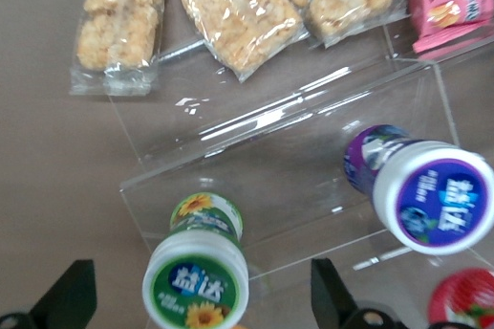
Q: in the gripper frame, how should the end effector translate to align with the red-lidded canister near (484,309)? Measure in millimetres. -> right: 132, down: 32
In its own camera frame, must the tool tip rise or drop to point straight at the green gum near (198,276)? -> down
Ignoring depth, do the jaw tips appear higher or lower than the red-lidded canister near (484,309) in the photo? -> higher
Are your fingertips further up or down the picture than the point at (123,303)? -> up
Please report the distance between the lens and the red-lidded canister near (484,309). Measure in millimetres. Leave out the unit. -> 175
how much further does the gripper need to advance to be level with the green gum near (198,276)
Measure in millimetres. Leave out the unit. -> 26
